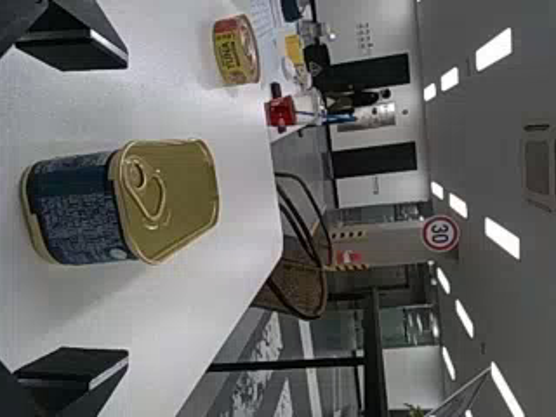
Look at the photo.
Please compute the straight-line distance between the point at (136, 72) and the point at (106, 178). (Unit: cm) Digits only.
13.8
Check whether the point at (21, 303) lies at a greater depth than the gold-lidded rectangular can at (167, 204).
No
Let me know the depth of the point at (136, 35). (Unit: cm) Digits only.
27.4
